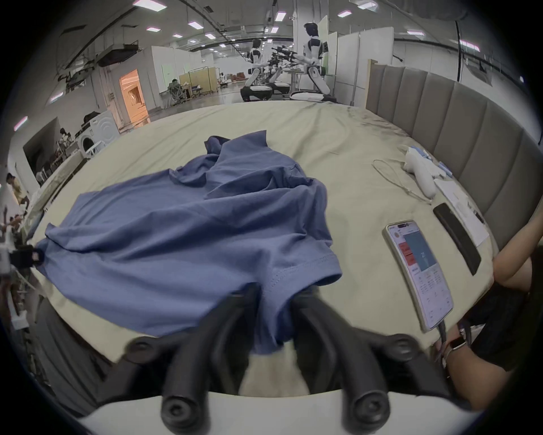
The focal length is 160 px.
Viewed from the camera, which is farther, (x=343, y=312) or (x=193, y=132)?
(x=193, y=132)

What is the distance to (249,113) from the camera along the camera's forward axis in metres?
0.569

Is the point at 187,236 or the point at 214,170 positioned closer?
the point at 187,236

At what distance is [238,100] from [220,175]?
4.767m

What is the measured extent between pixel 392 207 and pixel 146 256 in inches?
13.74

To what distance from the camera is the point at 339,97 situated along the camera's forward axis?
9.395 feet

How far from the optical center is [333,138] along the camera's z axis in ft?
1.244

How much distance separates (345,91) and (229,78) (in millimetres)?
6123

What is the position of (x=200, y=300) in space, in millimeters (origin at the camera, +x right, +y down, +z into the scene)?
(-62, 72, 119)

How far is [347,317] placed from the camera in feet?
0.401

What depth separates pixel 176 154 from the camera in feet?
1.123

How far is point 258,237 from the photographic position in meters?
0.151

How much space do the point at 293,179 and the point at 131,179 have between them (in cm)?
36.2

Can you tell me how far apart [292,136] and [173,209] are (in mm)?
342

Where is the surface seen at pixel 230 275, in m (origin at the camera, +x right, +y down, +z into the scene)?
(-0.036, 0.051, 0.134)

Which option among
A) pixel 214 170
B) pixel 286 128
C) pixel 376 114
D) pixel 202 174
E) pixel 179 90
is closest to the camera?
pixel 214 170

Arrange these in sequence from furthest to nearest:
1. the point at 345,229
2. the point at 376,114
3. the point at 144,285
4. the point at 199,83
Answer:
the point at 199,83, the point at 376,114, the point at 345,229, the point at 144,285

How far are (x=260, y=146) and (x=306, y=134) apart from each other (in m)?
0.168

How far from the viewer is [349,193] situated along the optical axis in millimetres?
235

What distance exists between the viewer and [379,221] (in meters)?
0.196

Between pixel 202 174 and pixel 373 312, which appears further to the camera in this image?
pixel 202 174

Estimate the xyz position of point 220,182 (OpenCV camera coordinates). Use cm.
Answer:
(-6.7, -4.6, 20.2)

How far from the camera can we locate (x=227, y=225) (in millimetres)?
155
